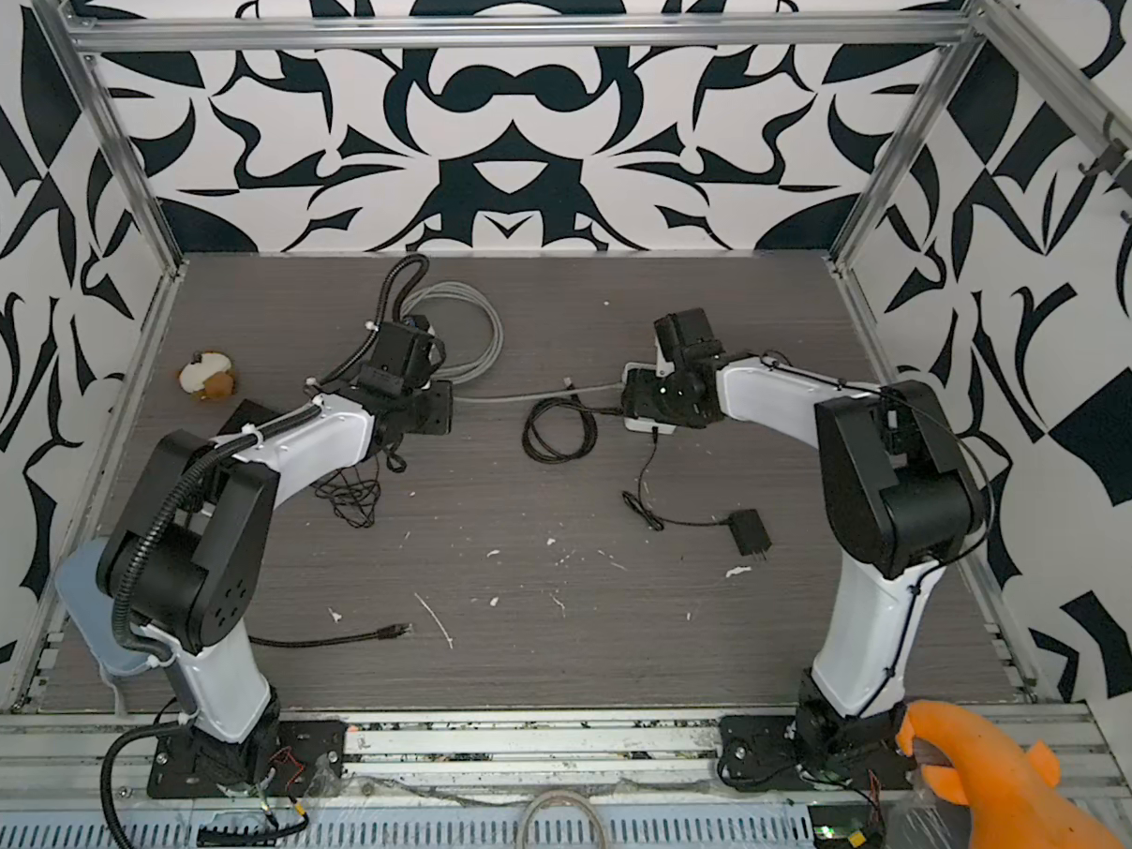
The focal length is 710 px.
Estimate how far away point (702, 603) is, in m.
0.863
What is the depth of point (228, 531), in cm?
48.3
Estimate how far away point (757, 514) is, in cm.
91.7
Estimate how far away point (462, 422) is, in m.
1.030
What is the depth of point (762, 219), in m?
1.243
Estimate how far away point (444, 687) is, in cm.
80.2
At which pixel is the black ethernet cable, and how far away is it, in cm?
(395, 631), 83.4 cm
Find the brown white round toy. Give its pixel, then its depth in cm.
(211, 377), 104.4 cm
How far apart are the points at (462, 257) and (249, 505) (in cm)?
83.2
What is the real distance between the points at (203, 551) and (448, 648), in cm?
44.3
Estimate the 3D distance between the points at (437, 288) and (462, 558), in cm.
44.9
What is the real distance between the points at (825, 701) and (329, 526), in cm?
59.1
